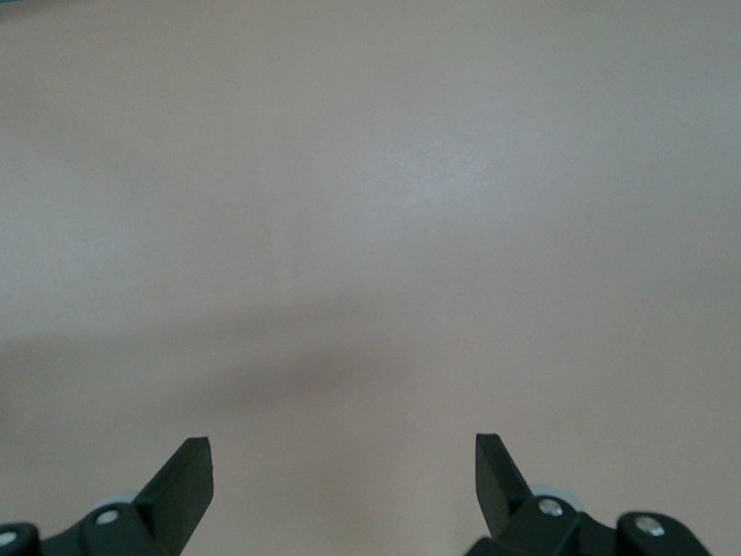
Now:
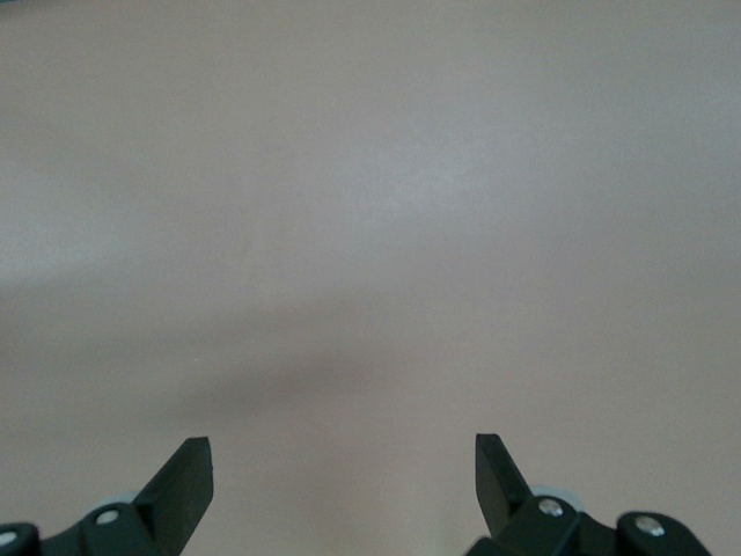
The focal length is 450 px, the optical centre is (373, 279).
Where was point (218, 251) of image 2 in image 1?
[237, 246]
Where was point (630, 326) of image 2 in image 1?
[649, 327]
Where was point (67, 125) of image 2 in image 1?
[92, 120]
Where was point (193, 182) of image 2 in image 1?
[214, 177]
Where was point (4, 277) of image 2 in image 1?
[28, 268]
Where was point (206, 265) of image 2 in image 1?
[225, 260]
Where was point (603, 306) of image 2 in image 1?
[622, 306]
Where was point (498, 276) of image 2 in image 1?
[516, 274]
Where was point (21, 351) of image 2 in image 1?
[44, 341]
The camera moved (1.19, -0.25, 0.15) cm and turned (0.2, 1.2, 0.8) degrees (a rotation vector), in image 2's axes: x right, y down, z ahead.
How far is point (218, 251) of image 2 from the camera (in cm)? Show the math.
In image 1: (237, 246)
Lens distortion: small
Without the rotation = (237, 246) rotated by (-0.2, -1.2, -0.8) degrees = (226, 249)
Disparity in x = 226 − 218 = 8 px, too small to triangulate
Depth by eye ≈ 62.1 cm
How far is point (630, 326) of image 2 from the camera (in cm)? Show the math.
In image 1: (649, 327)
Lens distortion: small
Without the rotation = (649, 327) rotated by (-0.2, -1.2, -0.8) degrees = (637, 324)
Disparity in x = 637 − 630 = 7 px, too small to triangulate
Depth by eye ≈ 63.4 cm
